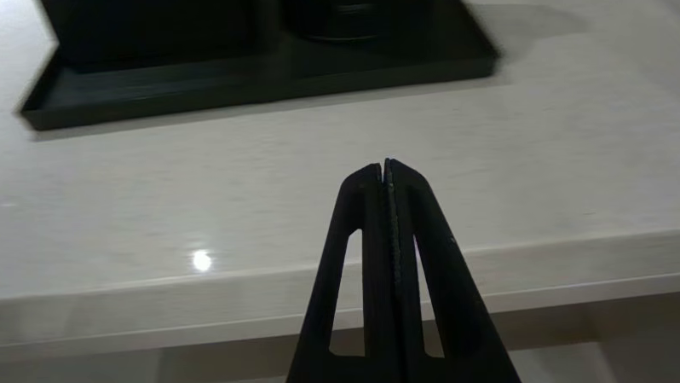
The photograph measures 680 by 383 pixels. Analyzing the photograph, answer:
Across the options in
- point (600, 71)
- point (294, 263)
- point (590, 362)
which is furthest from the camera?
point (590, 362)

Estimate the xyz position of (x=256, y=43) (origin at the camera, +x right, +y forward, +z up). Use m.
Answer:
(-0.068, 0.450, 0.119)

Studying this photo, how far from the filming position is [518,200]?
30.3cm

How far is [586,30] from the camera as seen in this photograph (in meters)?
0.44

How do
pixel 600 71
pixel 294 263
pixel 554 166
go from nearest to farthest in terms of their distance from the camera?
pixel 294 263 → pixel 554 166 → pixel 600 71

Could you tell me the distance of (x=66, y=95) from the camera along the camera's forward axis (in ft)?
1.29

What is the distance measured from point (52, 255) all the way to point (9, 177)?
0.08 metres

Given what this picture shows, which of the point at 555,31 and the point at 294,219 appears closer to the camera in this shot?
the point at 294,219

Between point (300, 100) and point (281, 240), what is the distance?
125 mm

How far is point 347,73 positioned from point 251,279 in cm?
16.8

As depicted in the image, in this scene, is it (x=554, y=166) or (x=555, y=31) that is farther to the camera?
(x=555, y=31)

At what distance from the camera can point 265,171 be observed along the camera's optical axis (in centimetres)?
32.5

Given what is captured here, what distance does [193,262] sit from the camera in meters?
0.28

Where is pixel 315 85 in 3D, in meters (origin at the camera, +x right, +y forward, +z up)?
(-0.017, 0.384, 0.073)

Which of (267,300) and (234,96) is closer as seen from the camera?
(267,300)

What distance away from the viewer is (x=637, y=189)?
0.31m

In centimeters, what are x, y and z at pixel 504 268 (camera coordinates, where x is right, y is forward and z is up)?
(8.5, 28.8, -4.0)

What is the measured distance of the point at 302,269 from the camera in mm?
278

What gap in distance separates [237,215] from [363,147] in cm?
9.0

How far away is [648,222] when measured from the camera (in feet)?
0.95

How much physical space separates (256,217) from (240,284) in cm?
3.8

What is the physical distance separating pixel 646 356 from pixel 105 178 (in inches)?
22.40

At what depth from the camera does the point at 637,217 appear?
0.29m
